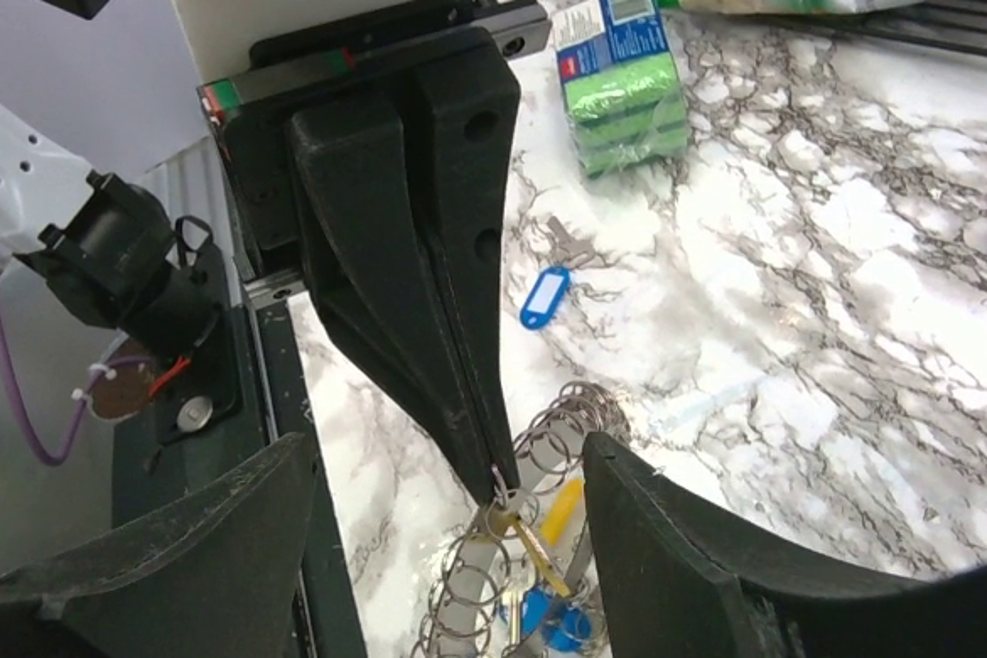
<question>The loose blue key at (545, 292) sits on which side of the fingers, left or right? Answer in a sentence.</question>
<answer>To grasp the loose blue key at (545, 292), the jaws have to slide right.</answer>
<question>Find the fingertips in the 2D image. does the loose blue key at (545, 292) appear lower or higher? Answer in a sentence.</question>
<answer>The loose blue key at (545, 292) is higher in the 2D image.</answer>
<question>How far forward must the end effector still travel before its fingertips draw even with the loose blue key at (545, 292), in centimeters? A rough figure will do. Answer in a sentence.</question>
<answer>Depth-wise, along the approach, the loose blue key at (545, 292) lies in front of the fingers by 23 cm.</answer>
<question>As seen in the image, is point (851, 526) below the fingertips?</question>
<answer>Yes.</answer>
